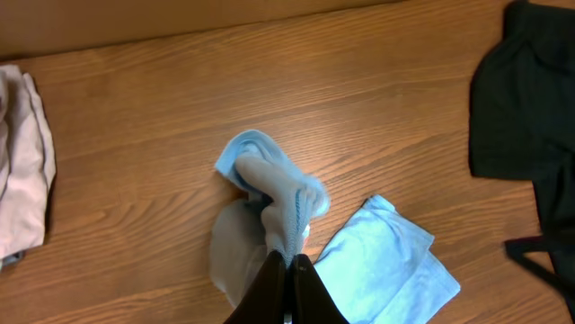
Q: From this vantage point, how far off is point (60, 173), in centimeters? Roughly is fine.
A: The camera is 41 centimeters from point (60, 173).
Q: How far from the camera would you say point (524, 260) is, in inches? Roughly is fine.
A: It's about 9 inches away.
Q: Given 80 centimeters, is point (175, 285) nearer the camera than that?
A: Yes
